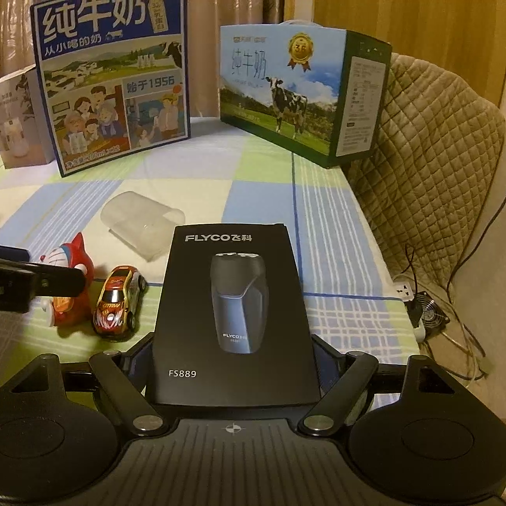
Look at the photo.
Report the point-to-point distance between the cat figurine at column 63, row 311 and the quilted beige headboard at column 422, row 185.
[A] 41.6 centimetres
[B] 67.5 centimetres
Answer:
[B] 67.5 centimetres
Determine whether the black FLYCO shaver box at column 232, row 341 is narrower than 4 centimetres.
[A] No
[B] Yes
Answer:
[A] No
Report the depth value at the quilted beige headboard at column 422, row 185.
[A] 52.6 centimetres
[B] 113.3 centimetres
[C] 244.2 centimetres
[D] 526.3 centimetres
Answer:
[A] 52.6 centimetres
Please tell me the depth of the cardboard box at column 306, row 88 as seen from the camera.
[A] 65.5 centimetres
[B] 128.9 centimetres
[C] 33.2 centimetres
[D] 254.0 centimetres
Answer:
[C] 33.2 centimetres
